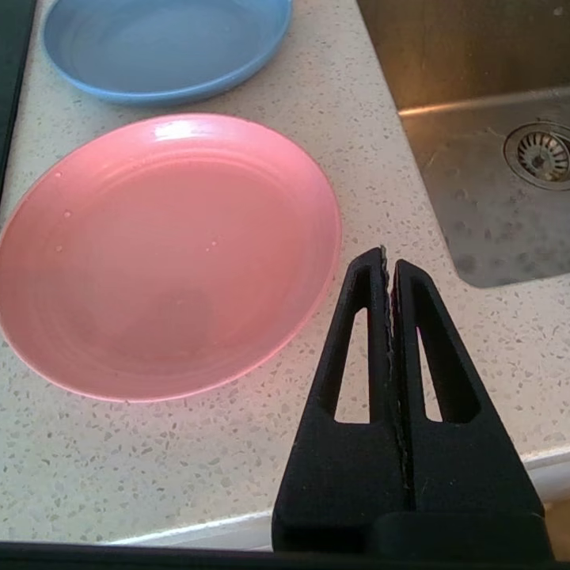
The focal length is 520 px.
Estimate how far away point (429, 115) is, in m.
0.719
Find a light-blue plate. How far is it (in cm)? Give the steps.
Pixel: (147, 52)
Edge pixels: (47, 52), (275, 52)
Size in pixels = 275 - 47 = 228 px
True size ~ 17.3 cm
Distance = focal length * true size / size in pixels = 520 * 17.3 / 228 = 39.5 cm
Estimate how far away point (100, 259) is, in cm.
31.6
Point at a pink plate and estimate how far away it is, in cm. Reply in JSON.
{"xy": [169, 248], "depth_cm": 32.0}
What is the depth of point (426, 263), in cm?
32.0
